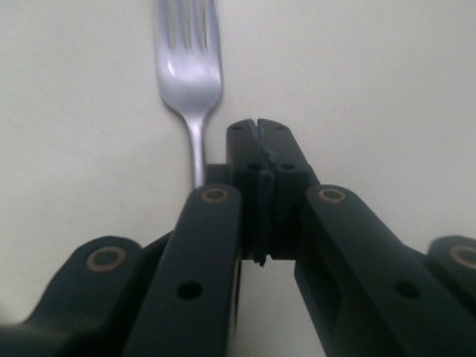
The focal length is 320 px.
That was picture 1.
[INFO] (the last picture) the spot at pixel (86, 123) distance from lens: 11.8cm
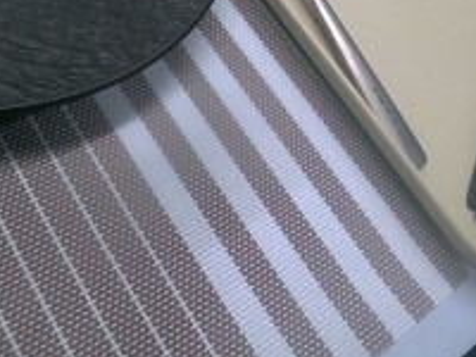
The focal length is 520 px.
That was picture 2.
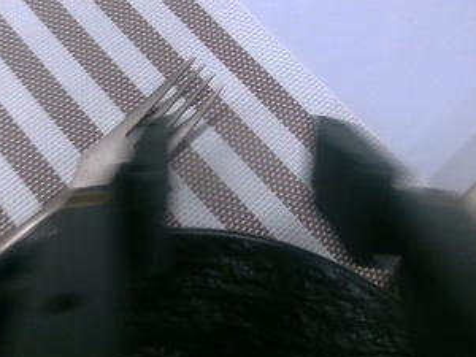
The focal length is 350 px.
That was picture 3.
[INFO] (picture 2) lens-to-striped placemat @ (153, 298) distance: 17.0cm
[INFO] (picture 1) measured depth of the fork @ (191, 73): 12.4cm
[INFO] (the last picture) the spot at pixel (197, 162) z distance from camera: 13.2cm
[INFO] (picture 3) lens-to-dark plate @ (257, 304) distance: 10.8cm
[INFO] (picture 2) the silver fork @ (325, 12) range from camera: 23.2cm
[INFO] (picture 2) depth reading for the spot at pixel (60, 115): 18.4cm
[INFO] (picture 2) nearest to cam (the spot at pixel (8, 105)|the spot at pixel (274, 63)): the spot at pixel (8, 105)
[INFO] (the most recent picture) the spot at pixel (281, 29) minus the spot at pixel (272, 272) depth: 4.2cm
